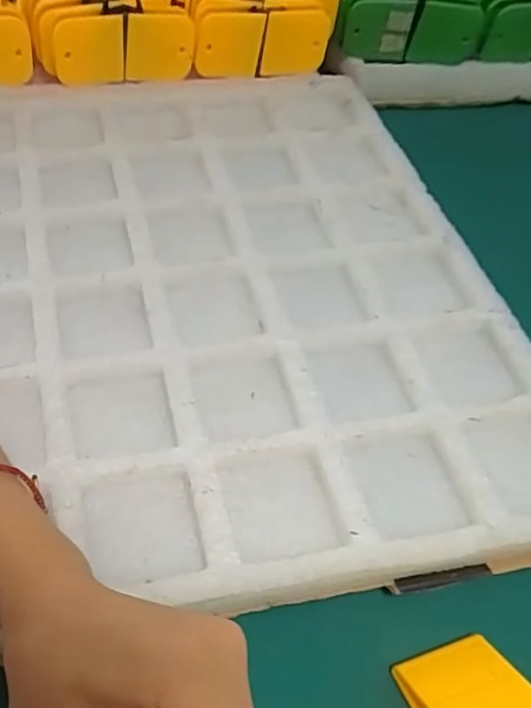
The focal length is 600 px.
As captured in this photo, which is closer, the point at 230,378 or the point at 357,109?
the point at 230,378

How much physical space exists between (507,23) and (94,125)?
385 mm

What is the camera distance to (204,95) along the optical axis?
53.2 cm

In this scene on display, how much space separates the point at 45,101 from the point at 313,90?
0.725 ft

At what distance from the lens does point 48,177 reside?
0.437 metres

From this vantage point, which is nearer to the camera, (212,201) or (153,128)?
(212,201)

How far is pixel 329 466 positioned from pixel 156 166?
0.885ft

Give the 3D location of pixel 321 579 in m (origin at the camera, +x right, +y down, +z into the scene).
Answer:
(0.024, 0.103, 0.268)

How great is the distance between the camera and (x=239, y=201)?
0.445m

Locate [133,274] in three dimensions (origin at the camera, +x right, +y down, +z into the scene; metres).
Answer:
(-0.086, -0.048, 0.384)

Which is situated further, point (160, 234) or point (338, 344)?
point (160, 234)

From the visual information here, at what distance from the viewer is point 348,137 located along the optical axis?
0.528 meters

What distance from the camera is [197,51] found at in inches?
21.30

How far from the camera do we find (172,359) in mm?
342

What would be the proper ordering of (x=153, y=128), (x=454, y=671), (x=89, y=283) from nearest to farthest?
(x=454, y=671)
(x=89, y=283)
(x=153, y=128)

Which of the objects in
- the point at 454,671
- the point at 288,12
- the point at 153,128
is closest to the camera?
the point at 454,671

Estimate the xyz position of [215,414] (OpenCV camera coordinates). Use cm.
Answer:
(-2.9, 3.4, 32.6)

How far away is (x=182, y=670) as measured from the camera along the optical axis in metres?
0.158

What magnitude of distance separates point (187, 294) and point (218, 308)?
2.1 centimetres

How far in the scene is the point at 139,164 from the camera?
46.0 centimetres

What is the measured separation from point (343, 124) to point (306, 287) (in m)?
0.196

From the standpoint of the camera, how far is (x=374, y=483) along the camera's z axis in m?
0.310
